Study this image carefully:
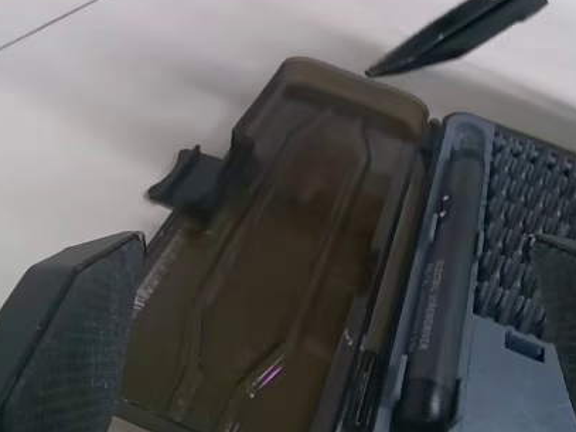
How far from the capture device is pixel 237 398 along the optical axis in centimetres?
16.7

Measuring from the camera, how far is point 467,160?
250mm

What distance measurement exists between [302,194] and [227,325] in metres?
0.071

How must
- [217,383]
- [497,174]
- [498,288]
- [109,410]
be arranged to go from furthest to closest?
[497,174]
[498,288]
[217,383]
[109,410]

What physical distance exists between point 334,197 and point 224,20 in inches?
5.69

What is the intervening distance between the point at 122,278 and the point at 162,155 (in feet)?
0.498

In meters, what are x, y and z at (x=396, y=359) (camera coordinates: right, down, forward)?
(0.035, 0.045, 0.177)

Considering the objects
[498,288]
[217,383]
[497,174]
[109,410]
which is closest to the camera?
[109,410]

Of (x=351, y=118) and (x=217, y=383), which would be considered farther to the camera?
(x=351, y=118)

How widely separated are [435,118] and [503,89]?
3.07 inches

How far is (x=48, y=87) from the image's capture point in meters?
0.250

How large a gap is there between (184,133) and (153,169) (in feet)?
0.089

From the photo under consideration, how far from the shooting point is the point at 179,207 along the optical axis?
213 mm

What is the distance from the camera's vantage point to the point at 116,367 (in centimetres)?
8.6

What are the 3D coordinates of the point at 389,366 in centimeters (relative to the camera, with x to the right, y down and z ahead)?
(3.2, 4.7, 17.6)

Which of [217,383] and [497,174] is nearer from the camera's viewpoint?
[217,383]

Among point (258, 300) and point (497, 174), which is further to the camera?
point (497, 174)

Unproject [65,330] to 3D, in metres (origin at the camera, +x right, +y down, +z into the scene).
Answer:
(-0.027, 0.014, 0.069)

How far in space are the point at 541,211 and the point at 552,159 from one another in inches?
1.69

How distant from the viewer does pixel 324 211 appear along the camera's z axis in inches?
9.01

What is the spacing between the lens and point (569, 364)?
8.8 centimetres

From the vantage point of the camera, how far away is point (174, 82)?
270 mm

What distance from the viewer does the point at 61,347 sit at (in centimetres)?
6.7
